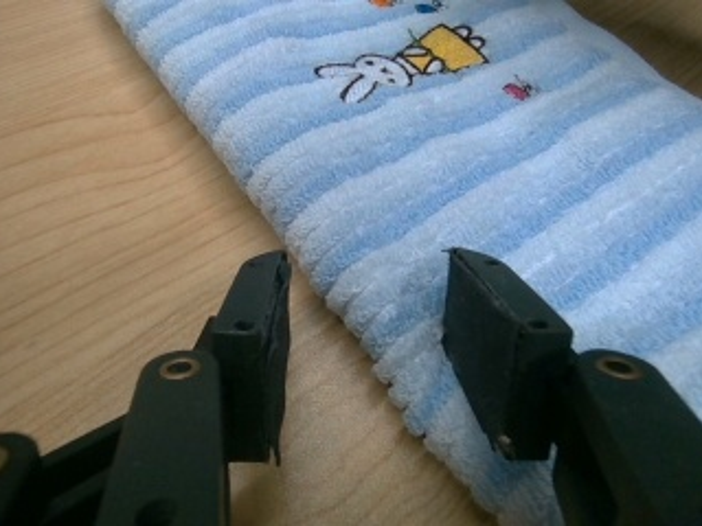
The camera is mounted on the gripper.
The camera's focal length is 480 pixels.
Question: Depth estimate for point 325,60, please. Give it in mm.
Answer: Roughly 145 millimeters.

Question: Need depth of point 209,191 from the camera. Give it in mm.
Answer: Roughly 135 millimeters.

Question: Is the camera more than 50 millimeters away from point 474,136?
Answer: Yes.

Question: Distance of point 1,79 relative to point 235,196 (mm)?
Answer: Roughly 98 millimeters.

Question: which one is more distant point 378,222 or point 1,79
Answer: Point 1,79.

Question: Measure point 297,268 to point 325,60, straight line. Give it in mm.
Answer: Roughly 70 millimeters.

